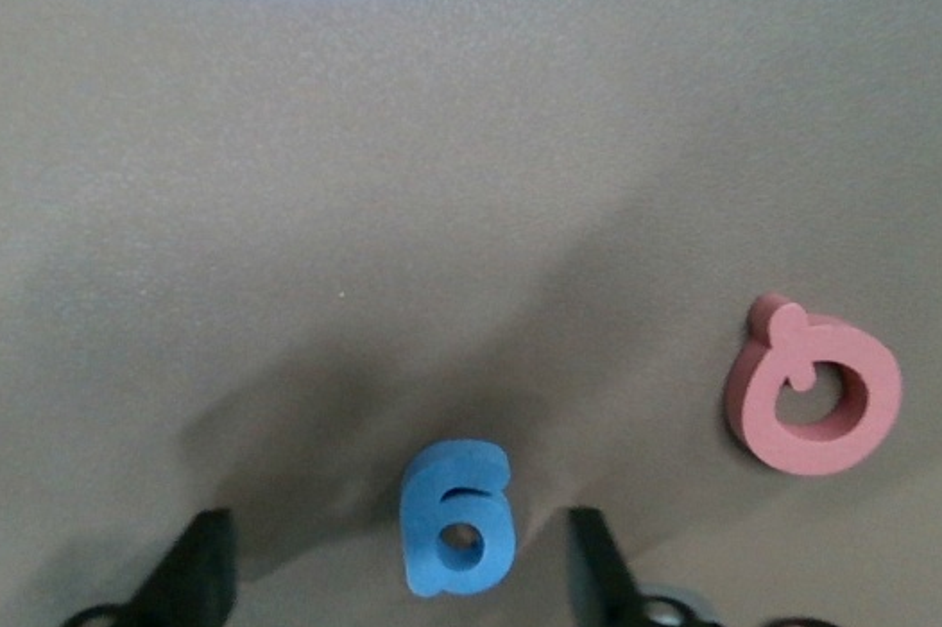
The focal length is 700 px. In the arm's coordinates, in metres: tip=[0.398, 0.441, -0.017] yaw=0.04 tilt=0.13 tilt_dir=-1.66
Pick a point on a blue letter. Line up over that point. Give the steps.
Blue letter: at (459, 516)
Going straight down, the gripper lands at: (400, 529)
Error right in the image ≈ 0.014 m
Error up in the image ≈ 0.015 m
Image right, in the arm's axes = (cos(yaw), sin(yaw)) = (cos(0.04), sin(0.04)) = (0.999, 0.040)
Image up, in the arm's axes = (-sin(yaw), cos(yaw)) = (-0.040, 0.999)
Move = error right · image right + error up · image up = 0.014 · (0.999, 0.040) + 0.015 · (-0.040, 0.999) = (0.013, 0.016) m
Target = tip + move = (0.398, 0.441) + (0.013, 0.016) = (0.411, 0.457) m
Distance to move = √(0.013² + 0.016²) = 0.021 m
Lined up to begin with (within 0.02 m)? 0.021 ≥ 0.02, so no
